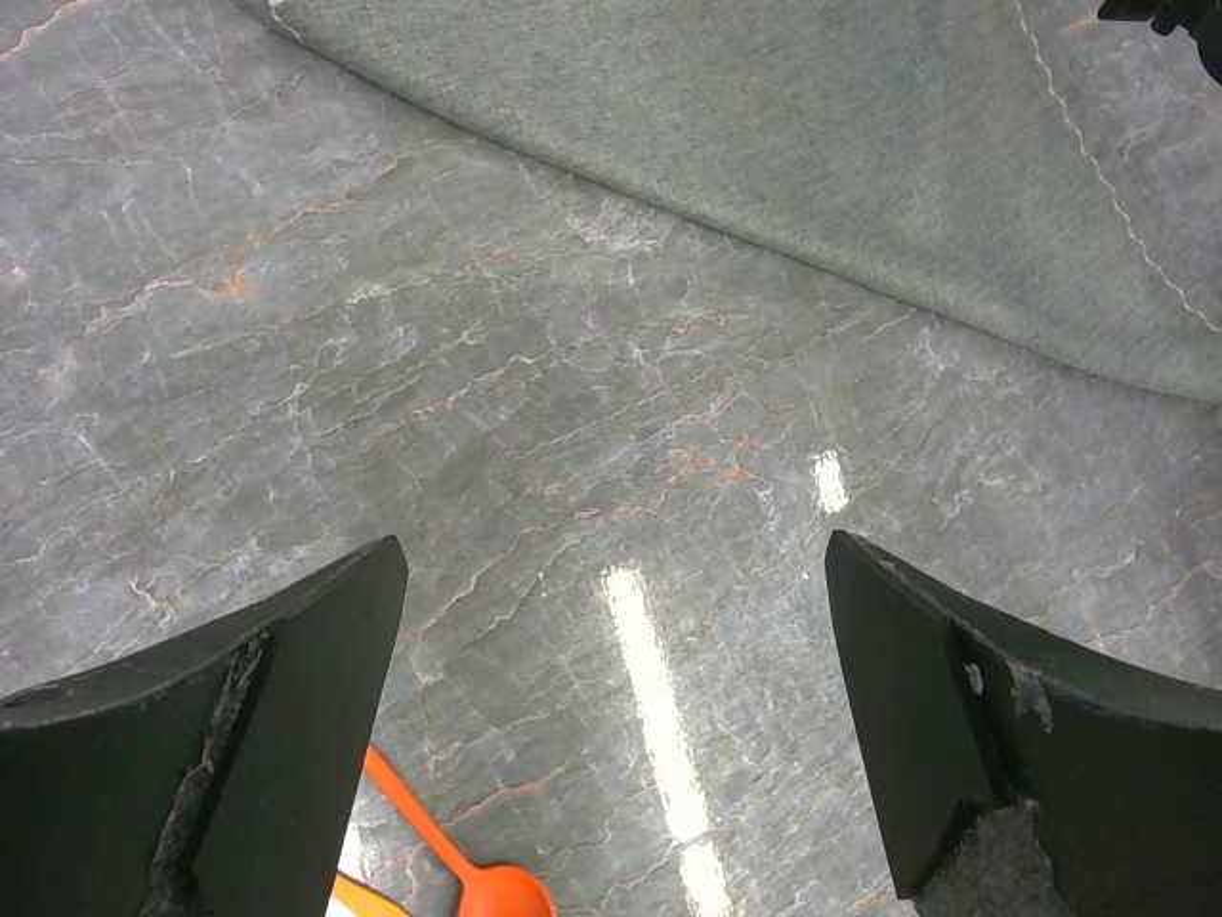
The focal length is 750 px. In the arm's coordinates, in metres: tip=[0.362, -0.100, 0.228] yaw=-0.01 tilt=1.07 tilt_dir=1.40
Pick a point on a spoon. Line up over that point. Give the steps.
Spoon: pixel (493, 889)
Spot straight below the gripper: (491, 575)
Gap right in the image ≈ 0.004 m
Gap up in the image ≈ -0.140 m
Image right, in the arm's axes = (cos(yaw), sin(yaw)) = (cos(-0.01), sin(-0.01)) = (1.000, -0.010)
Image up, in the arm's axes = (-sin(yaw), cos(yaw)) = (0.010, 1.000)
Move = gap right × image right + gap up × image up = 0.004 × (1.000, -0.010) + (-0.140) × (0.010, 1.000) = (0.003, -0.140) m
Goal = tip + move = (0.362, -0.100) + (0.003, -0.140) = (0.365, -0.240) m
Distance to move = √(0.003² + (-0.140)²) = 0.140 m
Lined up before moving (within 0.02 m)? 0.140 ≥ 0.02, so no
